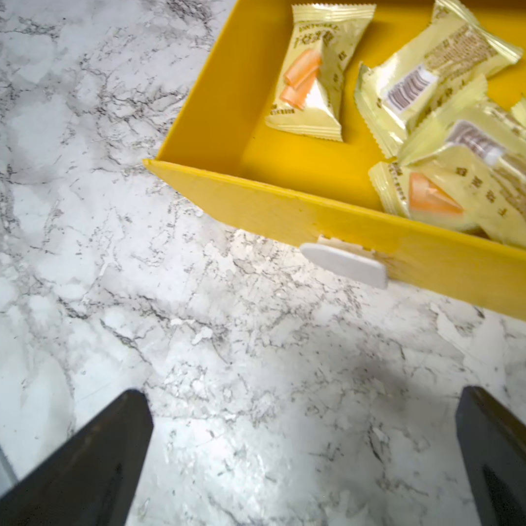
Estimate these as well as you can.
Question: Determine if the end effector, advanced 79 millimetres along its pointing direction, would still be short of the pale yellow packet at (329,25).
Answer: Yes

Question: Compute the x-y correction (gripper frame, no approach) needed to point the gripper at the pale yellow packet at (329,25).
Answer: Shift 1.5 centimetres right and 9.9 centimetres up.

